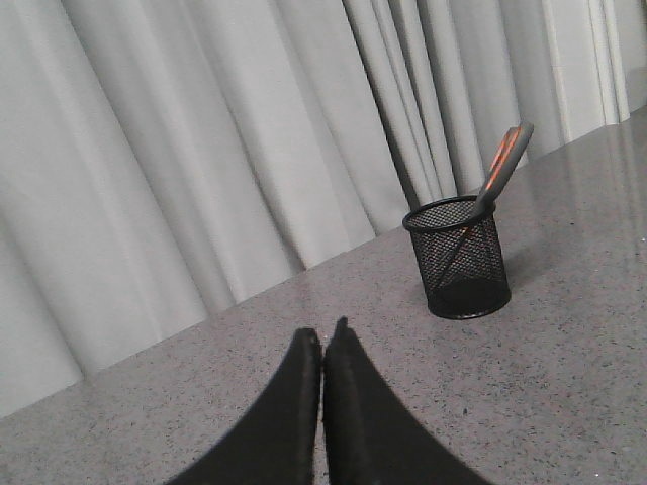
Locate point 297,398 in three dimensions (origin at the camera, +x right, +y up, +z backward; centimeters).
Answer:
(-0.4, -2.9, -8.2)

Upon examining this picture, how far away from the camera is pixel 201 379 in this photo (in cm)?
50.5

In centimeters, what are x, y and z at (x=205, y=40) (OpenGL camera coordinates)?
(-15.2, 23.3, -64.2)

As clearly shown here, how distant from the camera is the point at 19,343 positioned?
1.756 feet

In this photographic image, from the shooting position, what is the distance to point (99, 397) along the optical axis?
20.76 inches

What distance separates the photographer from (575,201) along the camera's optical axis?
685 mm

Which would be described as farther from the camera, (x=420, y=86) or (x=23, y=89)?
(x=420, y=86)

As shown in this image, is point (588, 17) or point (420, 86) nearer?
point (420, 86)

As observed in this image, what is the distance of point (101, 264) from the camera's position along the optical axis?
1.923ft

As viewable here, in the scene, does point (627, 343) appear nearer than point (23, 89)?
Yes

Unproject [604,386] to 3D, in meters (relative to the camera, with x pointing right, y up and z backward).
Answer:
(0.191, -0.112, -0.343)

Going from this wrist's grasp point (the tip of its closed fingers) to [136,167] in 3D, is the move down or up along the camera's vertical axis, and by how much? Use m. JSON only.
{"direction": "up", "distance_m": 0.098}

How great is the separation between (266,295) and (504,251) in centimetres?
30.8

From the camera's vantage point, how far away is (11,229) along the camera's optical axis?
55.2cm

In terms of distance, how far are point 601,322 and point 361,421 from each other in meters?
0.41

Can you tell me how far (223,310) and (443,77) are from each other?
52.8 centimetres

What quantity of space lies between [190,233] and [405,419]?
1.986ft

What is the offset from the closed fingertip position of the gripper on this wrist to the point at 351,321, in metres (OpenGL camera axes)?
(0.029, -0.073, -0.416)

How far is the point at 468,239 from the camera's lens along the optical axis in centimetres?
45.0

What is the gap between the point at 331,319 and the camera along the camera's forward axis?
54.9 cm

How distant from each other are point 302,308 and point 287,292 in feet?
0.21

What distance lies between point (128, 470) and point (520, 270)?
0.42 m

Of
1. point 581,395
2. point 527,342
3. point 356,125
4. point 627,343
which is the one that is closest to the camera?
point 581,395

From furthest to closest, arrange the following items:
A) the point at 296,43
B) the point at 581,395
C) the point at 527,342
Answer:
the point at 296,43 > the point at 527,342 > the point at 581,395

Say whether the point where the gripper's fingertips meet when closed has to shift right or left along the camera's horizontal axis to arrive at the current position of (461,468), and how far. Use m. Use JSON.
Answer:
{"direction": "right", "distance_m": 0.018}

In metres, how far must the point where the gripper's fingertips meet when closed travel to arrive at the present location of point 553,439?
0.26

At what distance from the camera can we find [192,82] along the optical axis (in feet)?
2.00
